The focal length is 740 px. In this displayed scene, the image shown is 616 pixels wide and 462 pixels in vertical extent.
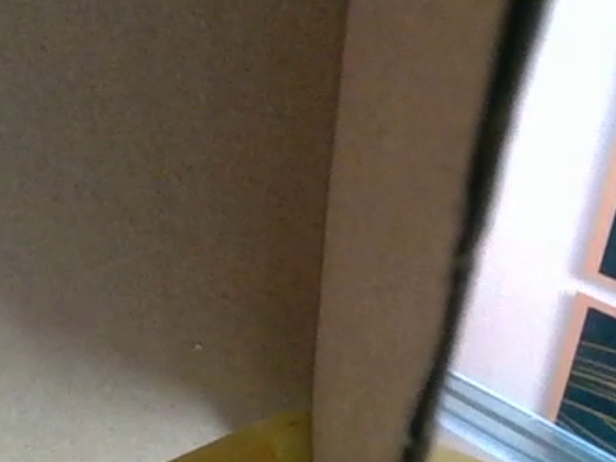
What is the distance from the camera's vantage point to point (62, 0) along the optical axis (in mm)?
74

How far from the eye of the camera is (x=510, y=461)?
0.739 m

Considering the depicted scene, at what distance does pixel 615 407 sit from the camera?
64.0 cm

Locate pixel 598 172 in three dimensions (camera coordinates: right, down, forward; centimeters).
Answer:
(18.1, -3.7, 45.9)

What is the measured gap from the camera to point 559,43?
406 millimetres

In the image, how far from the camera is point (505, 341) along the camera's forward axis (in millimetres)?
668

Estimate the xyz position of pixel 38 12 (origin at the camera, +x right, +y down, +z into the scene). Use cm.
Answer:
(-2.8, -2.3, 7.5)

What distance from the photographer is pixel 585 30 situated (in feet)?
1.281

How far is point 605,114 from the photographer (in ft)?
1.388

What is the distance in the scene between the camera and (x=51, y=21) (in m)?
0.075

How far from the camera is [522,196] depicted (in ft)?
1.694
